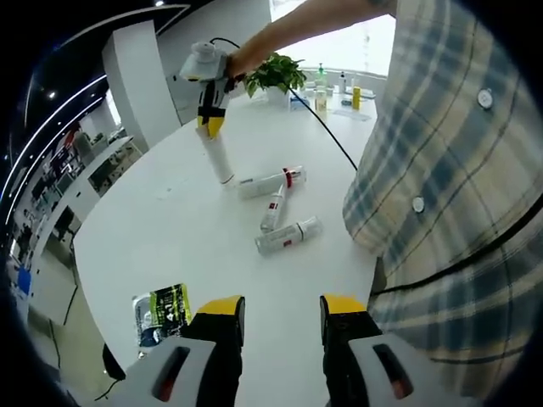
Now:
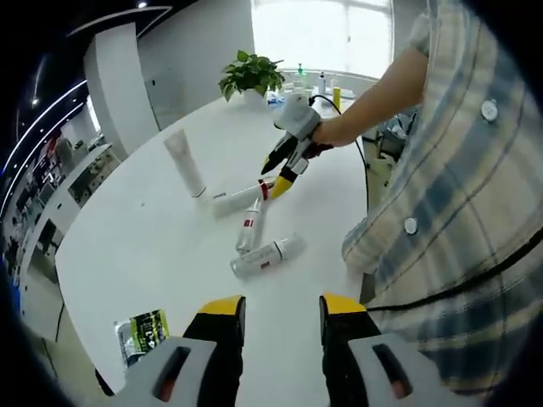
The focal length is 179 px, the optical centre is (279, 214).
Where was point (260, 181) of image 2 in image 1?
[285, 170]
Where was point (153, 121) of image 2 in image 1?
[175, 116]
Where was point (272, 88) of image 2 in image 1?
[294, 86]
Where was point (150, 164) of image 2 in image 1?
[176, 153]
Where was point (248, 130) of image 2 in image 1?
[272, 124]
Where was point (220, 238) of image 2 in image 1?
[245, 219]
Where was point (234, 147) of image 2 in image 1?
[259, 140]
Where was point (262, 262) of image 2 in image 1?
[285, 240]
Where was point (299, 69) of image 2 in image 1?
[320, 69]
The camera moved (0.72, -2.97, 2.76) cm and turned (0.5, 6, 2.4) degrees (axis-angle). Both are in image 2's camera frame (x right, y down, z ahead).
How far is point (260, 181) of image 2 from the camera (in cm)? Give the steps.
In image 1: (285, 170)
Lens distortion: small
Without the rotation = (285, 170) rotated by (-0.5, -6, -2.4) degrees = (264, 172)
Shift in y = 172 - 181 = -9 px, too small to triangulate
Depth by eye ≈ 38.2 cm
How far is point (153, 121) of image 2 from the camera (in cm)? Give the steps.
In image 1: (175, 116)
Lens distortion: too large to triangulate
Depth by eye ≈ 199.2 cm
